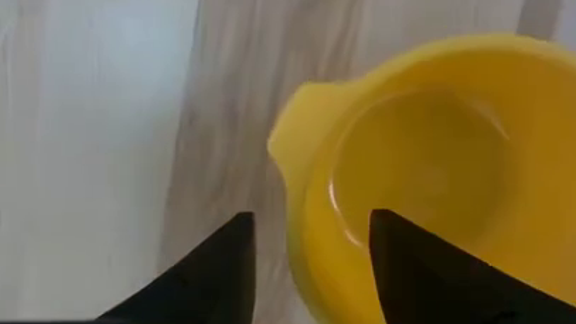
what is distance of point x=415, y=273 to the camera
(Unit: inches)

About 3.2 inches.

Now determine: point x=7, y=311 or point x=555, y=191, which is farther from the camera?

The farther one is point x=7, y=311.

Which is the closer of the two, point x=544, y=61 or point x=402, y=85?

The closer one is point x=544, y=61.

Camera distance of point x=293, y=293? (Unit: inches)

Its depth is about 5.8 inches.

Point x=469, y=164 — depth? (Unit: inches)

The camera is 5.3 inches from point x=469, y=164.

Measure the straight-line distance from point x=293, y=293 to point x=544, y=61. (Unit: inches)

About 3.8 inches.

